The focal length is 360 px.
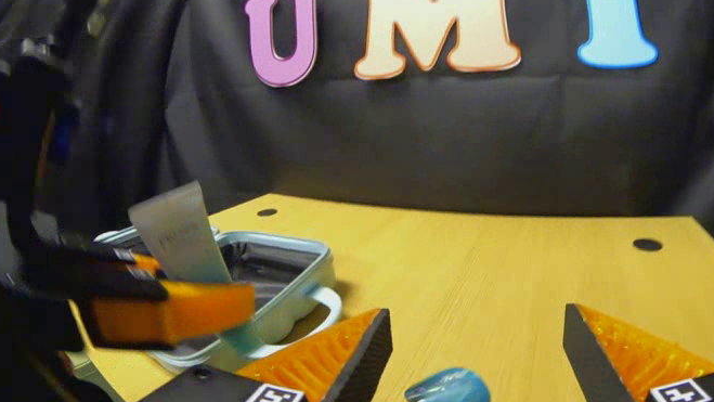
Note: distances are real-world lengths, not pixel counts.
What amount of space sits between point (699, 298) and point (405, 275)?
45.0 centimetres

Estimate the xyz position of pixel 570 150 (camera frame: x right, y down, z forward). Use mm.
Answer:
(423, -112, 587)

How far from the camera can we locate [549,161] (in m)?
0.617

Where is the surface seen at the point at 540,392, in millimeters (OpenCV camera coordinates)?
(155, 227, 261)

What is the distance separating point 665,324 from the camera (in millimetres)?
271

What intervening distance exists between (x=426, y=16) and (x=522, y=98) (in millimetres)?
299

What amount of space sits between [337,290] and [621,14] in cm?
80.5

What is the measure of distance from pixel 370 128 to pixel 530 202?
411 millimetres

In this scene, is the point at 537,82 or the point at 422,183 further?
the point at 422,183

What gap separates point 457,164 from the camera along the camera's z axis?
2.356ft

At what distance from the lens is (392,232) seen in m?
0.708

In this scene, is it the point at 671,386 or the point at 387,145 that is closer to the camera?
the point at 671,386

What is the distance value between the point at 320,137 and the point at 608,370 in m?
0.844

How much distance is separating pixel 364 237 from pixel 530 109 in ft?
1.468

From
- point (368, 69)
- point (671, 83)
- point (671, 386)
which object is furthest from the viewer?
point (368, 69)

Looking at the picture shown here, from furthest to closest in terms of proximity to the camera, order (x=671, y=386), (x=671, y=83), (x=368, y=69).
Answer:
1. (x=368, y=69)
2. (x=671, y=83)
3. (x=671, y=386)

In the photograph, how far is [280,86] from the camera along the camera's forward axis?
87.5 centimetres

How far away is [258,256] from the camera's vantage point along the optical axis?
526mm

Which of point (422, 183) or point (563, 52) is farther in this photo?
point (422, 183)

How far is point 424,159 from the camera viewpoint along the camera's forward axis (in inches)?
29.65

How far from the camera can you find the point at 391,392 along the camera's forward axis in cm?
31.0

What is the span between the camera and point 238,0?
87.7 cm

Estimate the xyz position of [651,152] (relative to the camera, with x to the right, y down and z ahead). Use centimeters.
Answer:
(58.7, -10.1, 50.4)
